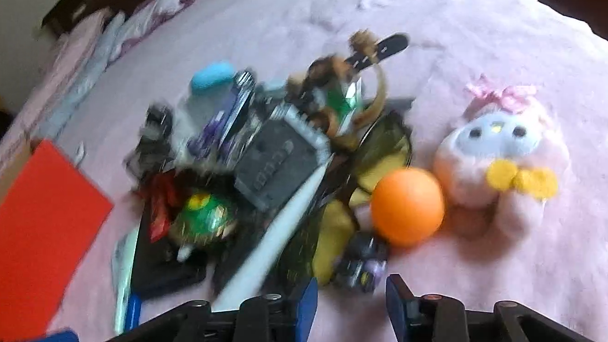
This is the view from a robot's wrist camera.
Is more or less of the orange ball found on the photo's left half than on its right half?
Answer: less
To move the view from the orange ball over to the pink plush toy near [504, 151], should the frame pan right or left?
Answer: right
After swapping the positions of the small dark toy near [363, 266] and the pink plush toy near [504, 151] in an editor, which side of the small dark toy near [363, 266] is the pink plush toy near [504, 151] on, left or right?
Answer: left
